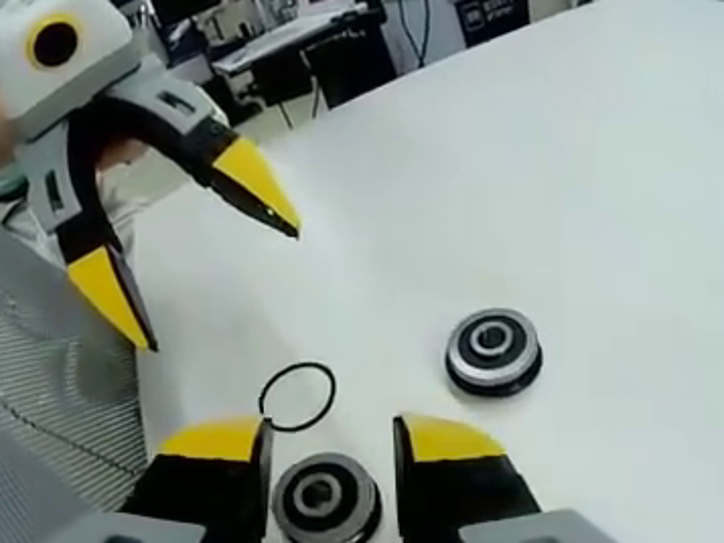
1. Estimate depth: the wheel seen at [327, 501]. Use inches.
~5.8 in
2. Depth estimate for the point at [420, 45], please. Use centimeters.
~190.0 cm
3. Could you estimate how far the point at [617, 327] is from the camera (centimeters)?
~18.4 cm
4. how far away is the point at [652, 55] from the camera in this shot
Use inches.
~16.2 in
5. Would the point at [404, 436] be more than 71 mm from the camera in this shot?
yep
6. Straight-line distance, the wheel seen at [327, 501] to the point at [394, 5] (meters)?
~2.194 m
